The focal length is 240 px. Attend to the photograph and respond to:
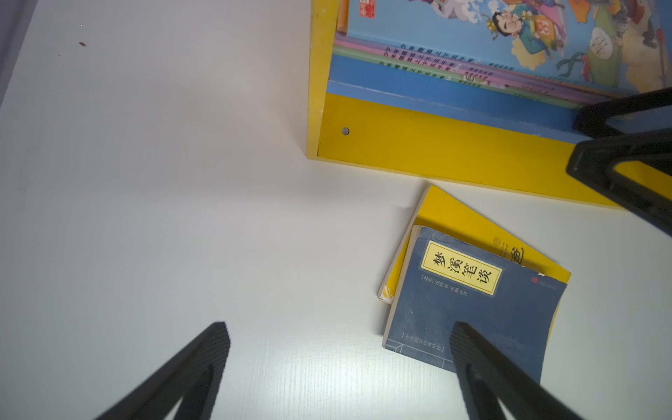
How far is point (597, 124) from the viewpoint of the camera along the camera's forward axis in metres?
0.16

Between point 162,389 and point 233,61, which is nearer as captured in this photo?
point 162,389

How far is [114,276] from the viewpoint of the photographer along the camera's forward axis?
23.7 cm

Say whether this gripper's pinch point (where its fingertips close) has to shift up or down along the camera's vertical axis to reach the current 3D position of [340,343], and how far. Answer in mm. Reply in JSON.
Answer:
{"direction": "down", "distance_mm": 97}

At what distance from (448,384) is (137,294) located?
35.4cm

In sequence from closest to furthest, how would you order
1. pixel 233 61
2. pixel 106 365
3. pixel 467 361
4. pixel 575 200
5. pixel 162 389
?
pixel 162 389
pixel 467 361
pixel 106 365
pixel 233 61
pixel 575 200

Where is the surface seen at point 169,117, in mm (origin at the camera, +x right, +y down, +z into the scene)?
(-192, -91, 268)

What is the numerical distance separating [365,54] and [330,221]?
0.17 metres

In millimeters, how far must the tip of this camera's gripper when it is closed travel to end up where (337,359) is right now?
196

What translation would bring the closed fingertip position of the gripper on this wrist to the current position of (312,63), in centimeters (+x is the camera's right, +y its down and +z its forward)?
(-1.4, -12.5, 3.9)

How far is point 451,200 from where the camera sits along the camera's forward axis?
0.29m

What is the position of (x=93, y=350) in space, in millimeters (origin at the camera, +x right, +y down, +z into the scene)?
(-234, 134, 225)

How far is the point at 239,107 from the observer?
28.2 cm

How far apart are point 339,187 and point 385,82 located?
0.15 m

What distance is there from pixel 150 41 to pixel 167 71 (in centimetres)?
4.2

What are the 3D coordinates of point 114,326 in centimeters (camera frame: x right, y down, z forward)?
(-22.0, 11.5, 23.1)

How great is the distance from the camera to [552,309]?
0.909 ft

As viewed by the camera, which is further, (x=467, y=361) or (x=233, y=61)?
(x=233, y=61)

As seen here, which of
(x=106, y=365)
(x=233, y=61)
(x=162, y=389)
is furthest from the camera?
(x=233, y=61)

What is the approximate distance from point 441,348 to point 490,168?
0.725 ft

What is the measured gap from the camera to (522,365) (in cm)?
26.7

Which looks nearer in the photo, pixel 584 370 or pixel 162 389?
pixel 162 389

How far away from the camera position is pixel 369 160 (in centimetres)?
29.1

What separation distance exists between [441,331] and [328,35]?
0.28 metres

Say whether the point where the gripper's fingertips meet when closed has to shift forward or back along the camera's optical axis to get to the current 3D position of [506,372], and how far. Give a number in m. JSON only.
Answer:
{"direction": "back", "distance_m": 0.028}

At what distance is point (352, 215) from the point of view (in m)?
0.28

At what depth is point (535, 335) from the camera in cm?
27.3
